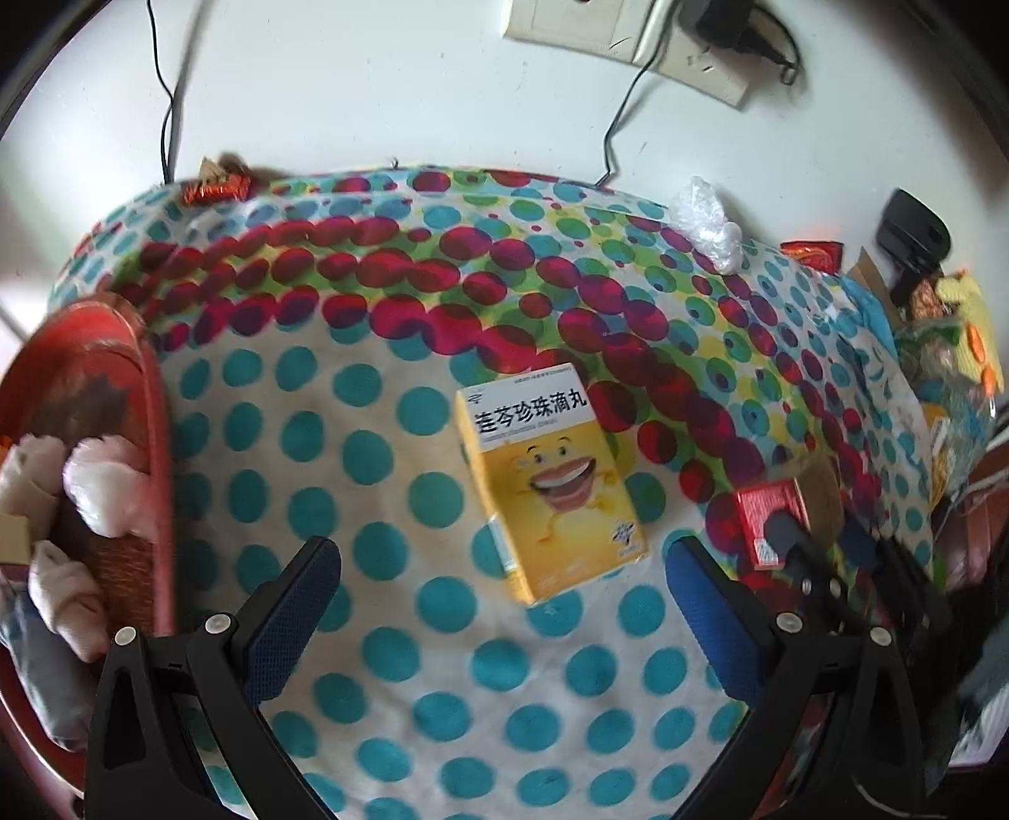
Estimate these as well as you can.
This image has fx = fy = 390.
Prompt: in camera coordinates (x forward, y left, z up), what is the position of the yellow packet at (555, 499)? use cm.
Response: (13.7, -1.9, -2.5)

